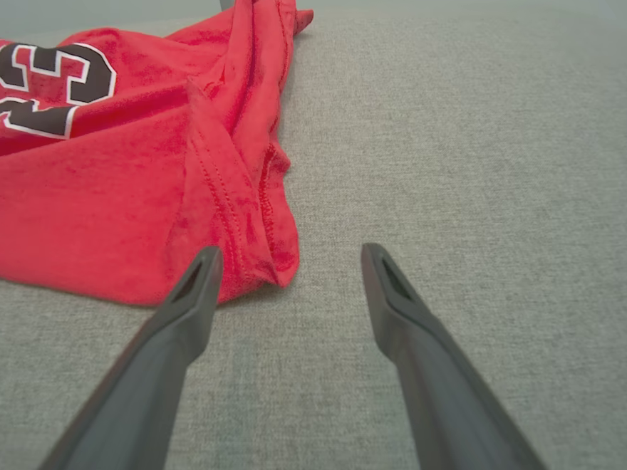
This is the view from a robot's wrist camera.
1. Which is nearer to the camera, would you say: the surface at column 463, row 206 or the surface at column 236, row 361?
The surface at column 236, row 361
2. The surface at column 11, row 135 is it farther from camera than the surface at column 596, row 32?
No
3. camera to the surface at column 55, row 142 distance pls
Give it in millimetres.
175 millimeters
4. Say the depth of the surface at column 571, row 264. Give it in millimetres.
156 millimeters
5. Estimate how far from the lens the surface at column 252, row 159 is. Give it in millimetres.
166 millimeters
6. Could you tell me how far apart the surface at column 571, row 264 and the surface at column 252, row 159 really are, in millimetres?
146 millimeters
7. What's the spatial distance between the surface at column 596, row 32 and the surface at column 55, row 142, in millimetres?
431 millimeters
